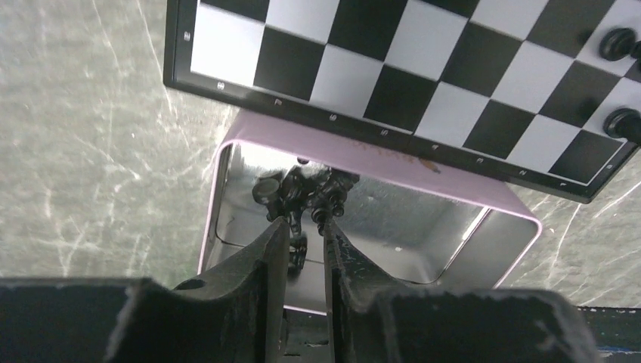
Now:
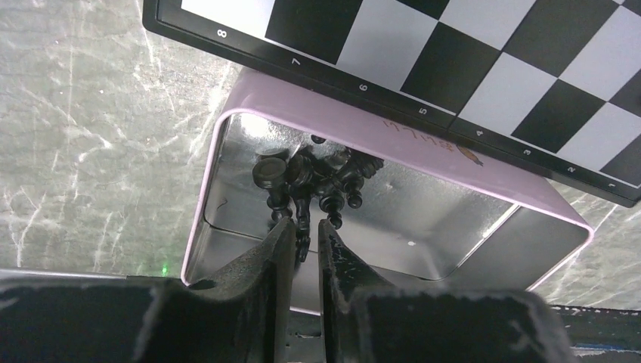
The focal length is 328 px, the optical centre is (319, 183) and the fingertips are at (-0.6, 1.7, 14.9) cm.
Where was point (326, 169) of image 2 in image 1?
[313, 186]
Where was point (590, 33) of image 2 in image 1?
[506, 63]
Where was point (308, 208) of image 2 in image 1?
[299, 219]
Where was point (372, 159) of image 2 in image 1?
[348, 174]
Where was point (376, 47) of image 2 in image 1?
[338, 86]
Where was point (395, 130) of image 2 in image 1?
[363, 149]
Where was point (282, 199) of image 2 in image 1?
[279, 213]
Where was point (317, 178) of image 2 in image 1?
[305, 193]
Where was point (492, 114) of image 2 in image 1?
[442, 131]
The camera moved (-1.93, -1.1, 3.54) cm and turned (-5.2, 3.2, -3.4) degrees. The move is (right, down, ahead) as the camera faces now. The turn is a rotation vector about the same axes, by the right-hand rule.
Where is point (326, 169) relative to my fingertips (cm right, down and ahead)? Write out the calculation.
Match in image 1: (313, 186)
Lens distortion: small
Corrected for the turn = (313, 186) rotated by (5.2, -3.2, 3.4) degrees = (295, 155)
Shift in x = 295 - 326 = -31 px
Pixels from centre = 295 - 319 = -24 px
Depth = (focal length × move right - pixels from centre × move ahead) / shift = (328 × (-1.93) - (-24) × 3.54) / (-31) = (-633.04 - (-84.96)) / (-31) = -548.08 / (-31) = 17.7 cm
Right of the camera = (x - centre x) × depth / focal length = (326 - 319) × 17.7 / 328 = 0.4 cm
Down from the camera = (y - centre y) × depth / focal length = (169 - 183) × 17.7 / 328 = -0.8 cm
Offset = (right, down, depth) - fingertips = (0.4, -0.8, 17.7) - (-0.6, 1.7, 14.9) = (1.0, -2.5, 2.8) cm
Between the fingers? no
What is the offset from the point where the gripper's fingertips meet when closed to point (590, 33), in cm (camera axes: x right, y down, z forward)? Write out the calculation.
Match in image 1: (506, 63)
Lens distortion: small
Corrected for the turn = (506, 63) rotated by (5.2, -3.2, 3.4) degrees = (496, 43)
Shift in x = 496 - 590 = -94 px
Pixels from centre = 496 - 319 = 177 px
Depth = (focal length × move right - pixels from centre × move ahead) / shift = (328 × (-1.93) - 177 × 3.54) / (-94) = (-633.04 - 626.58) / (-94) = -1259.62 / (-94) = 13.4 cm
Right of the camera = (x - centre x) × depth / focal length = (590 - 319) × 13.4 / 328 = 11.1 cm
Down from the camera = (y - centre y) × depth / focal length = (33 - 183) × 13.4 / 328 = -6.1 cm
Offset = (right, down, depth) - fingertips = (11.1, -6.1, 13.4) - (-0.6, 1.7, 14.9) = (11.7, -7.8, -1.5) cm
Between the fingers? no
